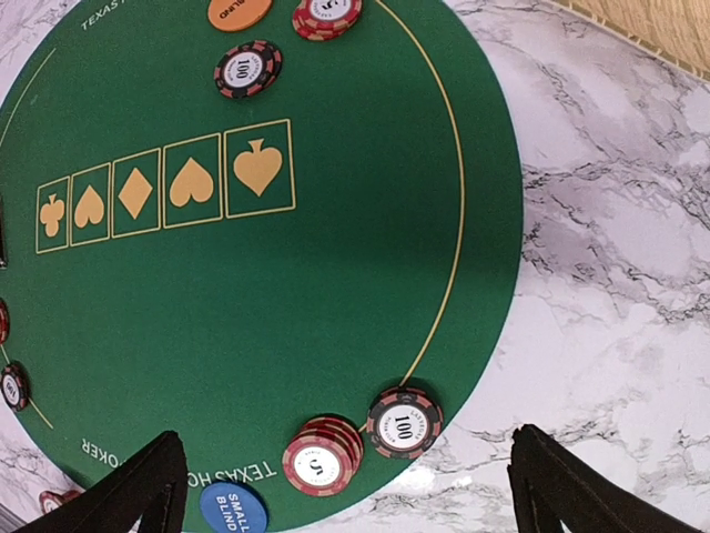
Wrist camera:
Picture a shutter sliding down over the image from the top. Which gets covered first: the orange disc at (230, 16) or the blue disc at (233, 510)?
The orange disc.
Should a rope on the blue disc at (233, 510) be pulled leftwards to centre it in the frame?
No.
